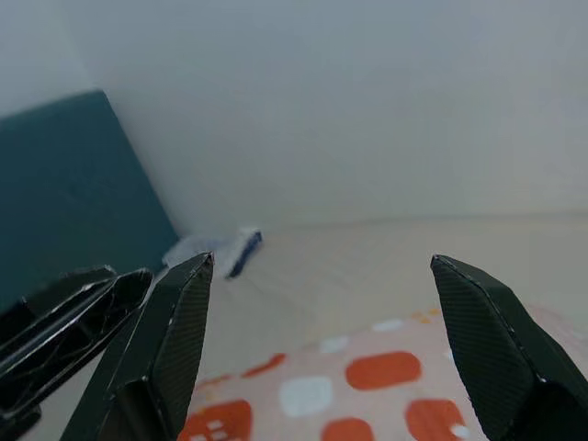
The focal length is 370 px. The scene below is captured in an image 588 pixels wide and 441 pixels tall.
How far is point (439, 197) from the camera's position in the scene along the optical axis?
0.833 meters

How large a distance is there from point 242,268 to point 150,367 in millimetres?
885

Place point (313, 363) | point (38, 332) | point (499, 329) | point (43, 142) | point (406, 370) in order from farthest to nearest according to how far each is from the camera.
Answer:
1. point (43, 142)
2. point (313, 363)
3. point (406, 370)
4. point (38, 332)
5. point (499, 329)

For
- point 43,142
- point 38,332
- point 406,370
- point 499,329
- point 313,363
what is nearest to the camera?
point 499,329

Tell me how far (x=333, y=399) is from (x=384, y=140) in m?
0.593

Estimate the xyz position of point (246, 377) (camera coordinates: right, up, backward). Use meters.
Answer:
(-0.057, -0.188, -0.434)

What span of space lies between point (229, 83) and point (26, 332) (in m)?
0.807

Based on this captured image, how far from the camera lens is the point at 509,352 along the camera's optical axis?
0.072m

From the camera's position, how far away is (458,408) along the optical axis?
316 mm

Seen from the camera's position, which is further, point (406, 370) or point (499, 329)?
point (406, 370)

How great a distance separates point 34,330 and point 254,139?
0.814 metres

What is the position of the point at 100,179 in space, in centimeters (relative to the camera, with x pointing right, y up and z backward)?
(-48.2, 9.2, -91.5)

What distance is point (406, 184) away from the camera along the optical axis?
842 mm

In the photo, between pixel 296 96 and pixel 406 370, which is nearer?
pixel 406 370

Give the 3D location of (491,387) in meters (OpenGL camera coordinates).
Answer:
(0.042, -0.036, -0.079)

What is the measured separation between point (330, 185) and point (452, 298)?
812 millimetres

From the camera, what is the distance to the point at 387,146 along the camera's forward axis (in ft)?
2.678

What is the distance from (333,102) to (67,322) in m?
0.757

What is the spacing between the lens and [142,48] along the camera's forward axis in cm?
88.0

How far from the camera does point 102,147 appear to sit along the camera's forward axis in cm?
92.4

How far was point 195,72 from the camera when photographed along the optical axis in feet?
2.857

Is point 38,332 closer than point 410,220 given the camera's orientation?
Yes

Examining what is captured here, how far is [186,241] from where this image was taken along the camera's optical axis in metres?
1.148
